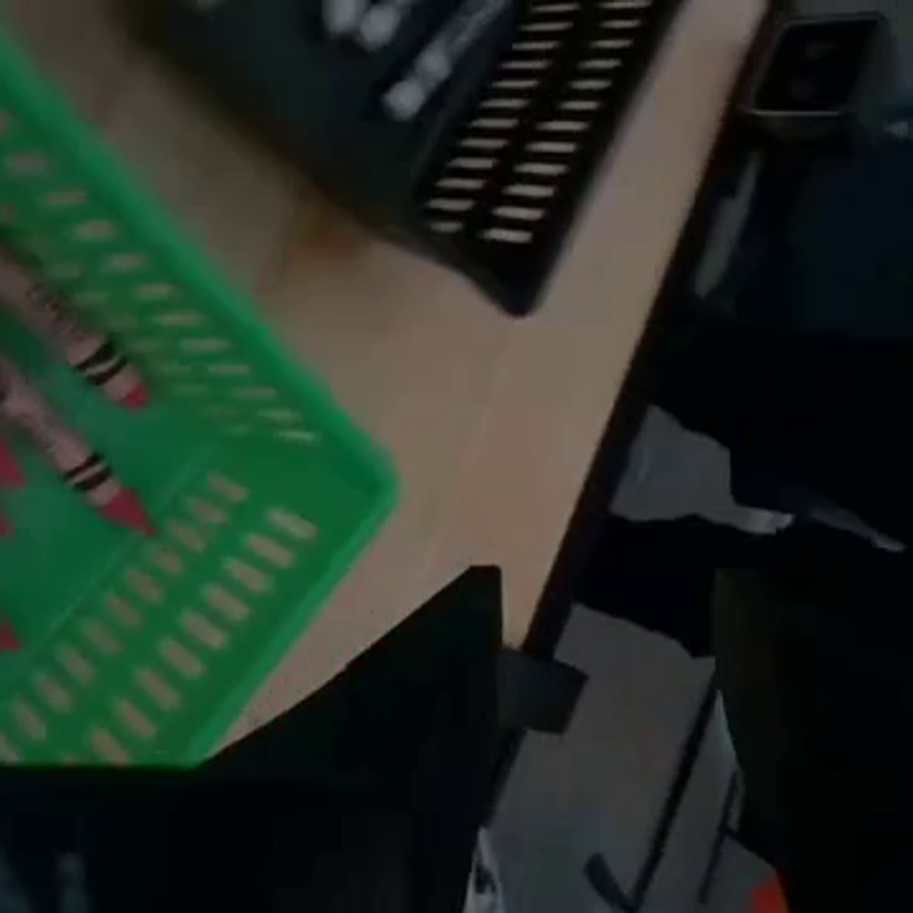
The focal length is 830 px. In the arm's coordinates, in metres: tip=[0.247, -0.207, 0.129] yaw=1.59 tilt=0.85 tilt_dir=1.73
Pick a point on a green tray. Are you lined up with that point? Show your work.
Green tray: at (229, 549)
Going straight down, the gripper lands at: (168, 458)
Error right in the picture ≈ 0.001 m
Error up in the picture ≈ -0.017 m
Picture right, in the arm's axes = (cos(yaw), sin(yaw)) = (cos(1.59), sin(1.59)) = (-0.019, 1.000)
Picture up, in the arm's axes = (-sin(yaw), cos(yaw)) = (-1.000, -0.019)
Move = error right × picture right + error up × picture up = 0.001 × (-0.019, 1.000) + (-0.017) × (-1.000, -0.019) = (0.017, 0.001) m
New position = tip + move = (0.247, -0.207) + (0.017, 0.001) = (0.264, -0.206) m
Length of the move = √(0.017² + 0.001²) = 0.017 m
Lined up (within 0.02 m)? 0.017 < 0.02, so yes
